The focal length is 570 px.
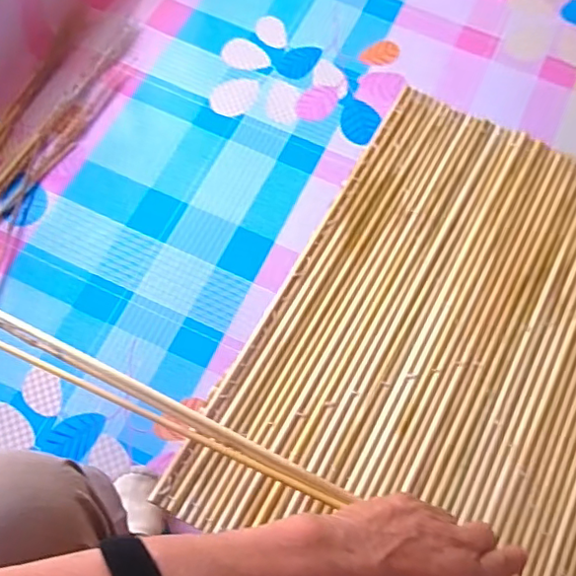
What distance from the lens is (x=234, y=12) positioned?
1032 mm

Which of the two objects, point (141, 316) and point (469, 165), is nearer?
point (469, 165)

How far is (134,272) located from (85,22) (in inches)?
19.04

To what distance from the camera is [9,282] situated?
2.542 ft

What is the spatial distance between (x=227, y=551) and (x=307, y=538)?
0.145ft

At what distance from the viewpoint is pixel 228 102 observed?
0.96 meters

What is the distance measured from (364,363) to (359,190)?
0.569 feet

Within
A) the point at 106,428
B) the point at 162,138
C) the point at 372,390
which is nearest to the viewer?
the point at 372,390

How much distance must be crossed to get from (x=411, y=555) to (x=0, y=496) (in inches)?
8.93

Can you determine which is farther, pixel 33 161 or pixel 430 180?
pixel 33 161

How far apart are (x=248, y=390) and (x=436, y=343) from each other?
0.17 m

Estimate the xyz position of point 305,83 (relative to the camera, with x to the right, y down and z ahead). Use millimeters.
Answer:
(22, -323, 988)

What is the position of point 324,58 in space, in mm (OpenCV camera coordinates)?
(54, -368, 1015)

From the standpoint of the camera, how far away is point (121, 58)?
955 mm

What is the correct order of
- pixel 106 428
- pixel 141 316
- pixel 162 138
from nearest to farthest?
pixel 106 428 → pixel 141 316 → pixel 162 138

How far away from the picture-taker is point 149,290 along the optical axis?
0.79 m

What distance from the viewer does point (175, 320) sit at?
78.2 cm

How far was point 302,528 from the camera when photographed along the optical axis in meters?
0.29

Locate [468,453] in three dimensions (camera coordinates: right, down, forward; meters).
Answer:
(0.148, 0.139, 0.472)

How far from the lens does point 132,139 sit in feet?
2.95

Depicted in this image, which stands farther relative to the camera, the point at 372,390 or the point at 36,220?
the point at 36,220

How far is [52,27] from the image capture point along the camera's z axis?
96.9cm

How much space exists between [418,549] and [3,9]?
90.1cm
